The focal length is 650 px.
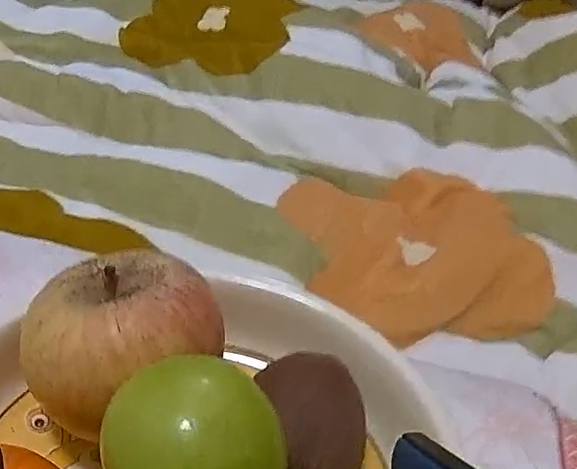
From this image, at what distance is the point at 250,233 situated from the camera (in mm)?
608

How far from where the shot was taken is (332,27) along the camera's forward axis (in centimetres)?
83.9

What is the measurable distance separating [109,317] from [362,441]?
3.72 inches

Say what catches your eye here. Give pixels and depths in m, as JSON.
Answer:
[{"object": "green apple", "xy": [194, 449], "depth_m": 0.164}]

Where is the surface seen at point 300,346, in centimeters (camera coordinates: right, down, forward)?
(0.5, 4.5, 26.5)

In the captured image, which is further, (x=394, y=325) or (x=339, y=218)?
(x=339, y=218)

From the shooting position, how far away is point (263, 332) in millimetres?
270

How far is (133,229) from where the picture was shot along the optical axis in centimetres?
60.6

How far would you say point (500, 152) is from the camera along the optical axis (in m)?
0.714

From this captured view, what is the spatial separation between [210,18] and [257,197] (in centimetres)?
36.5

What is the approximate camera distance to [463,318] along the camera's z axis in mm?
566

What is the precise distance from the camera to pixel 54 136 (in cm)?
72.0

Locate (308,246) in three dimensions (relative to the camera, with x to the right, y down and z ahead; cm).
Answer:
(1.9, 1.0, 60.5)

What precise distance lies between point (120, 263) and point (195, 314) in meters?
0.036

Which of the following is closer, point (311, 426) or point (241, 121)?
point (311, 426)

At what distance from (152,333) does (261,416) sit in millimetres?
48

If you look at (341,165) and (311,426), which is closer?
(311,426)

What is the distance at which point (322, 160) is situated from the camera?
2.339 feet
